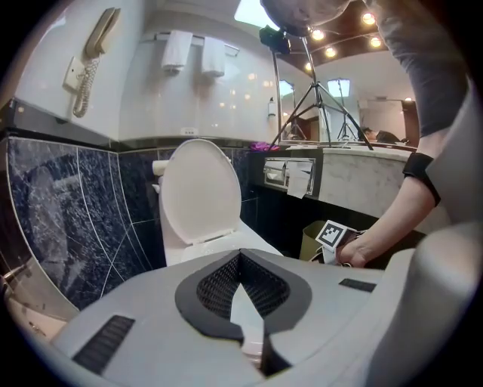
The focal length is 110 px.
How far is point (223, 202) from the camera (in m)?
0.53
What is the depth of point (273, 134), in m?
0.91
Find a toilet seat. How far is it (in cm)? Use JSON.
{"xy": [200, 188], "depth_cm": 48.1}
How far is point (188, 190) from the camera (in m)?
0.45
